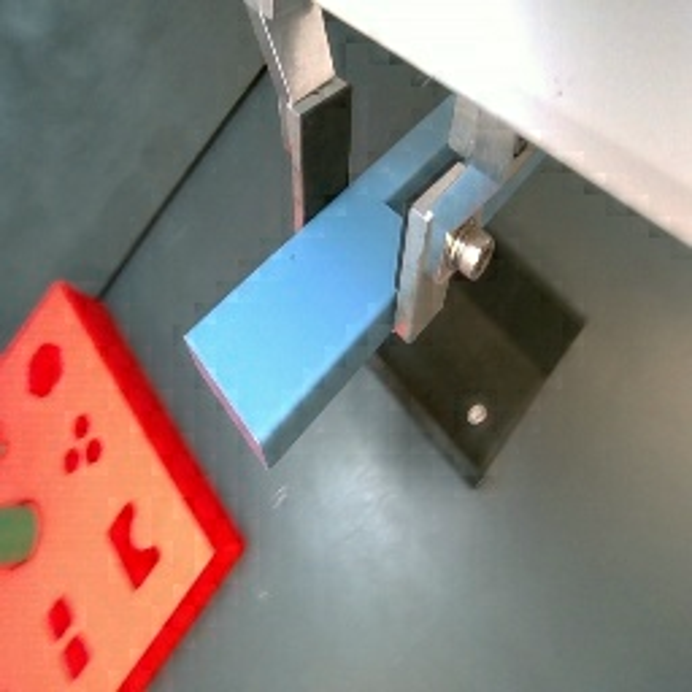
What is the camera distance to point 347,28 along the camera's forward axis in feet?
1.277

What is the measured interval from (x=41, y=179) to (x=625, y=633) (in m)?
0.502

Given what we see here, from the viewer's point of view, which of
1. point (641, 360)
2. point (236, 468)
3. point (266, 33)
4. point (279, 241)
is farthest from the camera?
point (279, 241)

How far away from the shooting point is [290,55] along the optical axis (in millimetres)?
129

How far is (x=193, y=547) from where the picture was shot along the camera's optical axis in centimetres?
28.3

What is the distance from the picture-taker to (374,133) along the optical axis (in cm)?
36.2

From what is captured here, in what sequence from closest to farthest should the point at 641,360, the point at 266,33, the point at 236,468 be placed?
1. the point at 266,33
2. the point at 641,360
3. the point at 236,468

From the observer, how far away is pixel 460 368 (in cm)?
30.1

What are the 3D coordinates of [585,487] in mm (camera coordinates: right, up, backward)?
(161, -68, -274)

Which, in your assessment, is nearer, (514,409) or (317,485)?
(514,409)

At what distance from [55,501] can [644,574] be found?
1.336 ft

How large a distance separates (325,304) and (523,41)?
0.292 feet

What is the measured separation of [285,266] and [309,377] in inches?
1.39

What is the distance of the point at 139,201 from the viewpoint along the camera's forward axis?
39.1 cm

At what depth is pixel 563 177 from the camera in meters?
0.314

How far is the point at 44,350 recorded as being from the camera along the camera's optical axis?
13.88 inches

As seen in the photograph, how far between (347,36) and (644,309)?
298 millimetres

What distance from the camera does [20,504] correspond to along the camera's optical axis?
1.038 feet

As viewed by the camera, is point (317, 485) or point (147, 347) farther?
point (147, 347)

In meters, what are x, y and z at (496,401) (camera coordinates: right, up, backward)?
(0.109, -0.027, -0.290)

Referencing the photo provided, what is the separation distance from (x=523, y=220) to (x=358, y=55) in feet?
0.612

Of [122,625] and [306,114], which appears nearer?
[306,114]

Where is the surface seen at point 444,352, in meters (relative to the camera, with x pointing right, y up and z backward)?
(0.077, -0.002, -0.306)
